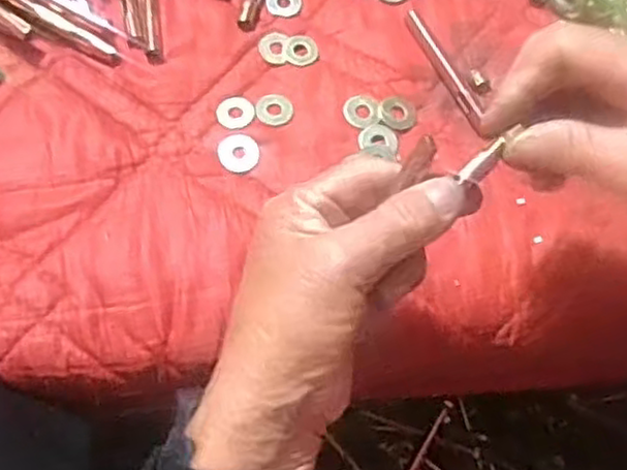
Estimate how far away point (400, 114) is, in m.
0.423
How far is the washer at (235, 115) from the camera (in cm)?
42.5
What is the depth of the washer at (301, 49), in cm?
44.3
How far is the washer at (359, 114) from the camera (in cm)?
42.4
